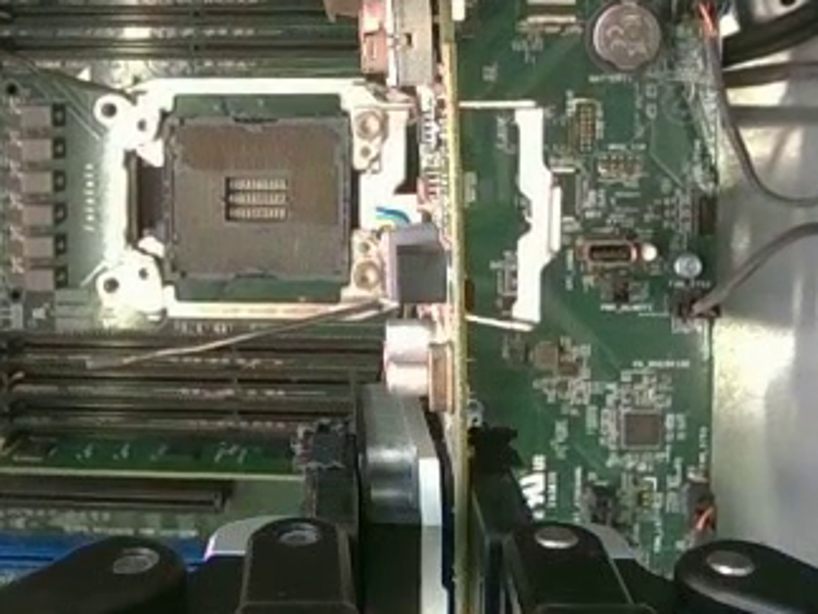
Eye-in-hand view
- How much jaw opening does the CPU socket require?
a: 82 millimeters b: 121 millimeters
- a
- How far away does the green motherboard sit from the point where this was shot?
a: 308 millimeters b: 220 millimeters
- a
